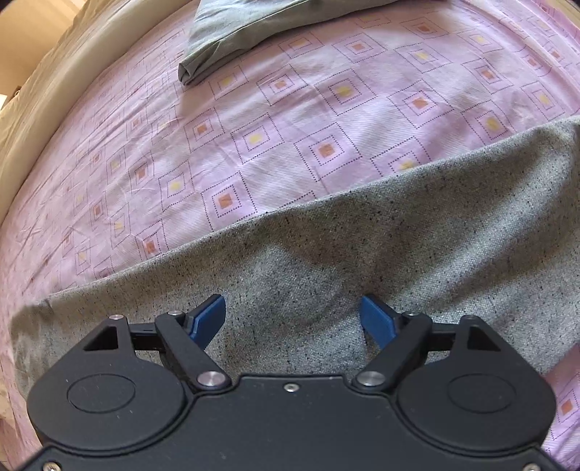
The picture puts the spot at pixel column 353, row 134 at a depth of 18.0 centimetres.
Comparing the spot at pixel column 148, row 86 with the spot at pixel column 346, row 296, the object at greater depth is the spot at pixel column 148, row 86.
Between the spot at pixel column 249, row 174 and the spot at pixel column 473, row 150, the one that lies farther from the camera is the spot at pixel column 249, row 174.
The depth of the spot at pixel column 317, row 337 is 15.0 centimetres.
The spot at pixel column 249, row 174 lies at a distance from the spot at pixel column 196, row 253 of about 7.0 centimetres.
